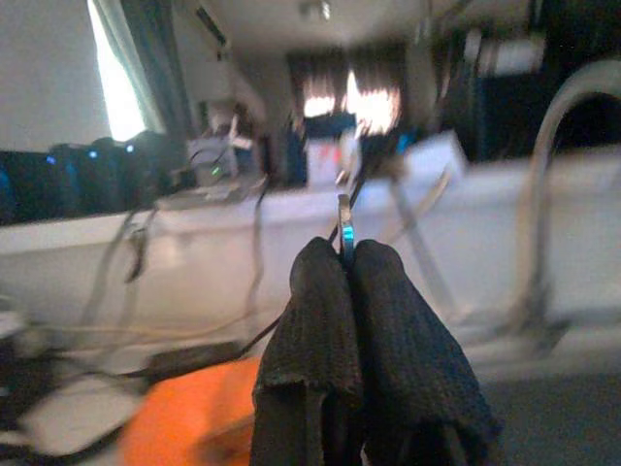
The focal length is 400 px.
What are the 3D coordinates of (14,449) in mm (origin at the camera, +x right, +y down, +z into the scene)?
(-334, 239, 431)

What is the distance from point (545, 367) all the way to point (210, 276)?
1.481 ft

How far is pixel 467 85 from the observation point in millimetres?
627

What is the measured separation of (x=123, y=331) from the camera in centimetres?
55.9

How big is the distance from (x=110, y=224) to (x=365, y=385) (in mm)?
545

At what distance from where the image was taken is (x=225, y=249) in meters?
0.539

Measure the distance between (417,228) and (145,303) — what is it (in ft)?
1.312

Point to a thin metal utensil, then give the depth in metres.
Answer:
(344, 228), 0.098 metres

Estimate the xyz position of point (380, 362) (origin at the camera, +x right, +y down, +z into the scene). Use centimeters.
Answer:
(1.1, 2.0, 6.2)

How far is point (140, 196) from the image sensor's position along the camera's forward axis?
55.0cm

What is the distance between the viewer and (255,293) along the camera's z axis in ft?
1.799

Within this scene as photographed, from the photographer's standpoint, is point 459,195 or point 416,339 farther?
point 459,195

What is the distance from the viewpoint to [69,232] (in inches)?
20.96

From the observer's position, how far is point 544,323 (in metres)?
0.504

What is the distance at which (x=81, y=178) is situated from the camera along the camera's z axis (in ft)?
1.902

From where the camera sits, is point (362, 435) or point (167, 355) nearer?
point (362, 435)

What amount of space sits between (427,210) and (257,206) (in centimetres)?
22.9

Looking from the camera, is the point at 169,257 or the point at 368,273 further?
the point at 169,257
